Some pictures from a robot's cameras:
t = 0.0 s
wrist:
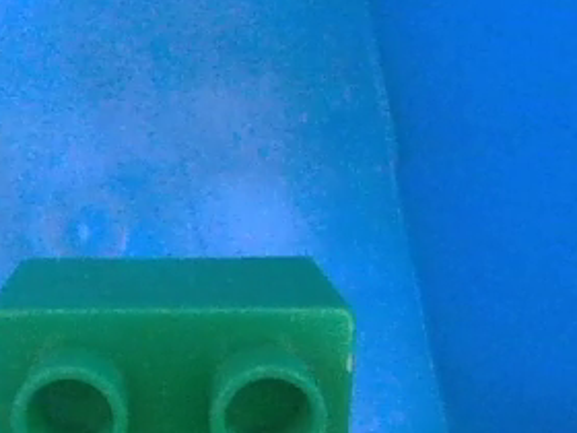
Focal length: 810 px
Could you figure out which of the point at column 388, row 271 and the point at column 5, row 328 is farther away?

the point at column 388, row 271

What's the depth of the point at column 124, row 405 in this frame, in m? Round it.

~0.06 m

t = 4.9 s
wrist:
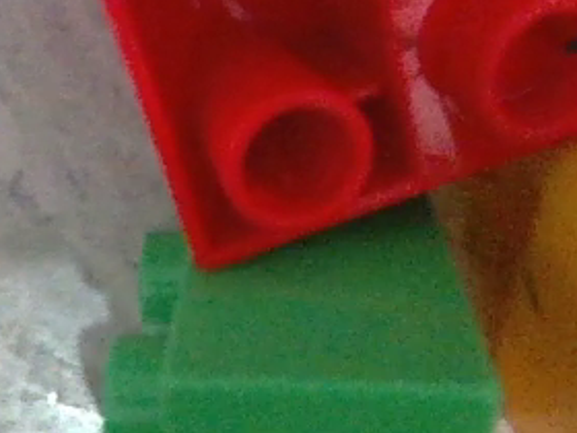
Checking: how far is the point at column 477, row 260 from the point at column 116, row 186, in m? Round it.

~0.04 m

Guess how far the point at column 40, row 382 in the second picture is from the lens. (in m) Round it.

~0.08 m

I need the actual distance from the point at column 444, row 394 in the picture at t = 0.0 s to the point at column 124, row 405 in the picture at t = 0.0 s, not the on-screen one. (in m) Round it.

~0.12 m

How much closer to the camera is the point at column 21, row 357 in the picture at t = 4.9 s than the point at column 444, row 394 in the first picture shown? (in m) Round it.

0.09 m

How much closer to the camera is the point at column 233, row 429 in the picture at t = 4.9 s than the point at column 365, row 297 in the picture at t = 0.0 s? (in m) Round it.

0.12 m

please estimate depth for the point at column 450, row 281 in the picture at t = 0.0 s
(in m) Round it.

~0.16 m

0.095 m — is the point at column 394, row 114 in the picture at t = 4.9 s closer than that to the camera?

yes

